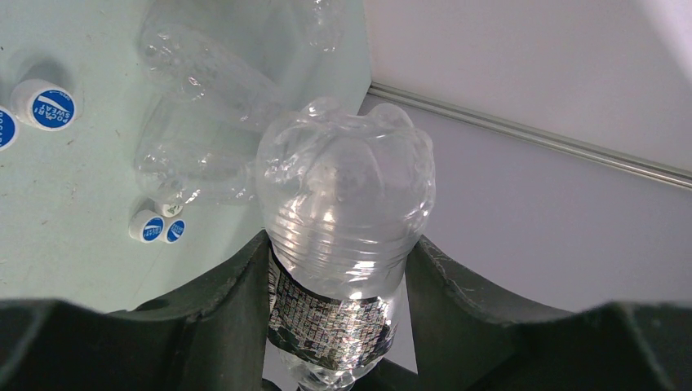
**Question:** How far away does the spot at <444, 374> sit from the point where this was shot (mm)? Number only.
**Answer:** 84

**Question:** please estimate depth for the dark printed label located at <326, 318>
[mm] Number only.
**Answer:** 127

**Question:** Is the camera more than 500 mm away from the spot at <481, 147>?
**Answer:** yep

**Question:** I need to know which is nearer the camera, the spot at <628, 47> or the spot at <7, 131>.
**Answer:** spot at <7, 131>

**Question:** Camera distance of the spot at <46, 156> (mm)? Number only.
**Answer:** 241

